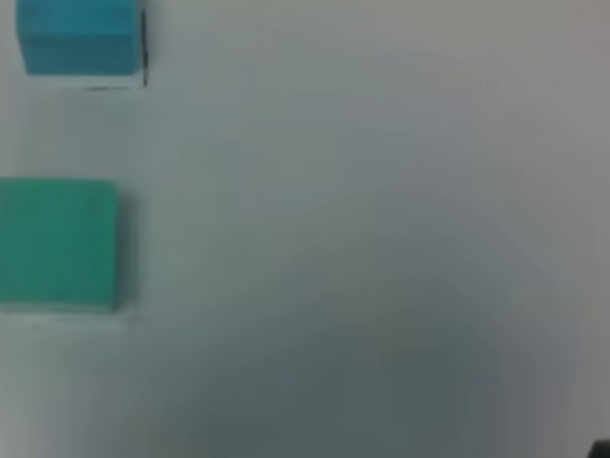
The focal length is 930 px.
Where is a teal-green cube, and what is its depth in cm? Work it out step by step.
Position in the image: (52, 225)
Edge pixels: (52, 307), (56, 179)
Apparent size = sqrt((56 - 52)^2 + (307 - 179)^2) = 128 px
Real size: about 4.1 cm
Distance = focal length * real size / apparent size = 930 * 4.1 / 128 = 29.8 cm
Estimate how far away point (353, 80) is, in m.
0.357
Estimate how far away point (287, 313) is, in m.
0.337
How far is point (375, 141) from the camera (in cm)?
35.3
